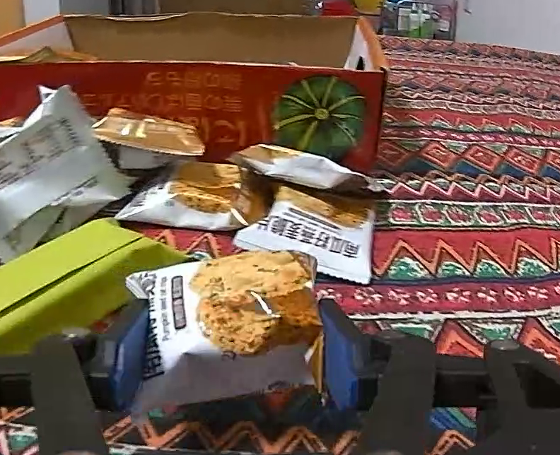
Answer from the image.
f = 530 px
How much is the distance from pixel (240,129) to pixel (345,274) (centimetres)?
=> 13.4
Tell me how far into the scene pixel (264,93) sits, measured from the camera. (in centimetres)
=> 31.0
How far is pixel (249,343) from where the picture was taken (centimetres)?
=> 12.7
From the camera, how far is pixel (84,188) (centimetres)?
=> 24.2
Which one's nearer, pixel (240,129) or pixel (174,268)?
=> pixel (174,268)
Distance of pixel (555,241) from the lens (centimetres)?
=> 26.8
